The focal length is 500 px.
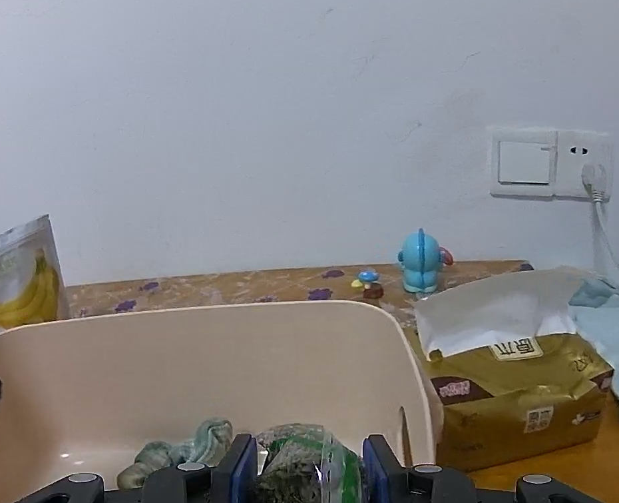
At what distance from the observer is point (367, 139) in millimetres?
595

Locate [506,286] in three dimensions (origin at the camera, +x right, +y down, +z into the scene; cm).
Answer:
(12.7, 2.0, 30.4)

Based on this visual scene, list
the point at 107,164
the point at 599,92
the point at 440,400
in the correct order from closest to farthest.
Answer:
1. the point at 440,400
2. the point at 599,92
3. the point at 107,164

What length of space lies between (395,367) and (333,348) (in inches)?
2.02

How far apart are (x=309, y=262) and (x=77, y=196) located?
33.9 cm

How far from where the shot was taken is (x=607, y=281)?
2.025 feet

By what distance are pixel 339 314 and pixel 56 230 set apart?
0.540 meters

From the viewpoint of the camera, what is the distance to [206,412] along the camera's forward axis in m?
0.330

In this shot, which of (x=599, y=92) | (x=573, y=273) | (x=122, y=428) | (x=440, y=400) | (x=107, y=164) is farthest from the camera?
(x=107, y=164)

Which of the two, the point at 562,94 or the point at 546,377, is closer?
the point at 546,377

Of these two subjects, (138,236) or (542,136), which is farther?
(138,236)

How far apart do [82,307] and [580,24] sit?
2.435ft

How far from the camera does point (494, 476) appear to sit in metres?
0.297

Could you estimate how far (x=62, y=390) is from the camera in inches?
13.04

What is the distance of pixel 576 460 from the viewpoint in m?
0.297

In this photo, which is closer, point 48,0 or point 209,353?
point 209,353

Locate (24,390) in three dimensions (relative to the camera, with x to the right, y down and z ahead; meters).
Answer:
(-0.219, 0.098, 0.326)

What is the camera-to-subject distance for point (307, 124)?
59.3 centimetres

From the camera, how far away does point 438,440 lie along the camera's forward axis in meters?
0.284

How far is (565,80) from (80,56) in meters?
0.614

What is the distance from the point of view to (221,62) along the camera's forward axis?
57.2 centimetres

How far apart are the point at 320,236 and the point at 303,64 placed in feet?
0.725

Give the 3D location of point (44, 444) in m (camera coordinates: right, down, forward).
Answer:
(-0.215, 0.147, 0.338)
